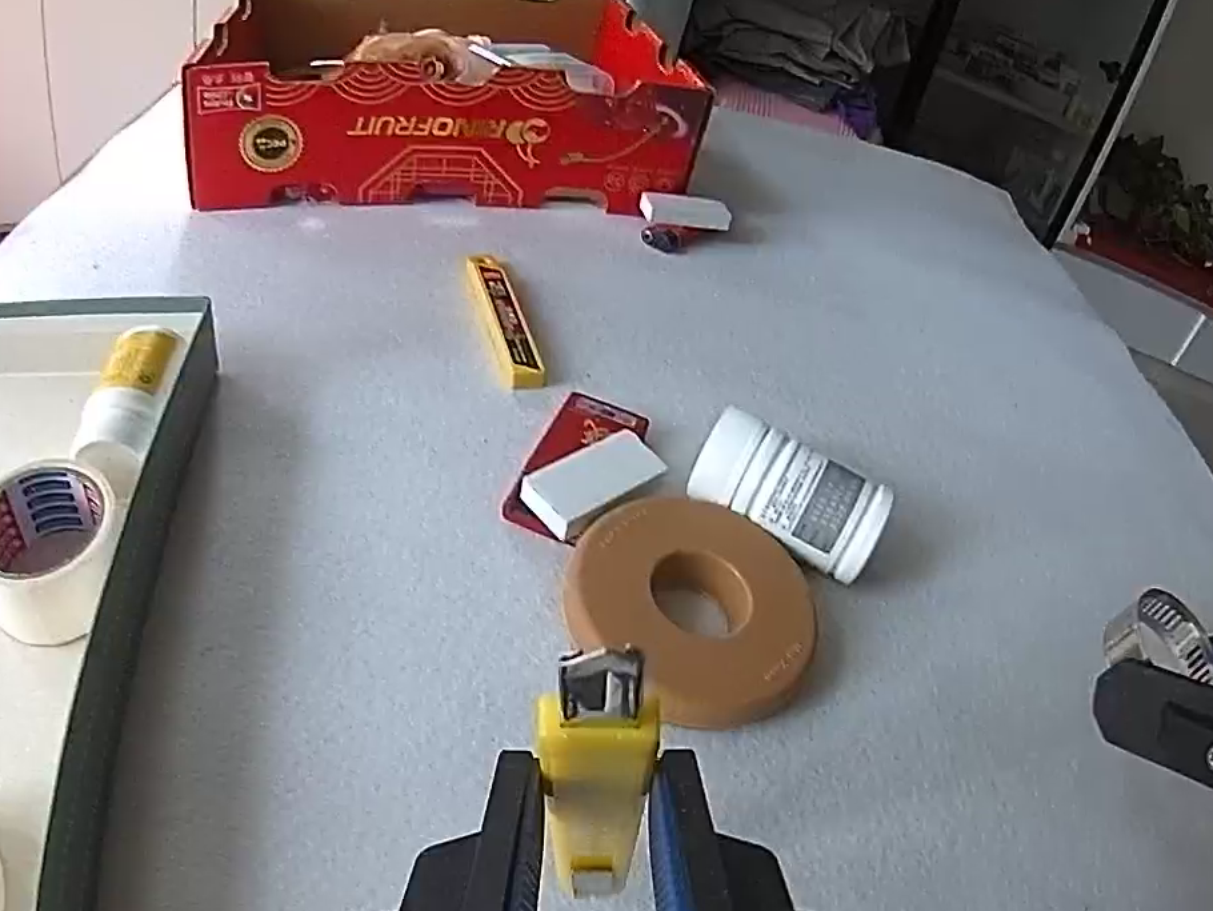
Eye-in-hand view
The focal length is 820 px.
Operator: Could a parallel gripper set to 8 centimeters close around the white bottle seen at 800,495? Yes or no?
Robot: yes
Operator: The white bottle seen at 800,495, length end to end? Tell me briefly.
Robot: About 6.8 centimeters, I think.
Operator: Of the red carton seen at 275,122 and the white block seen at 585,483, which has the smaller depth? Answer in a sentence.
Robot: The closer one is the white block.
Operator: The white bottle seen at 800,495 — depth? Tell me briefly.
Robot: 27.2 centimeters or so.
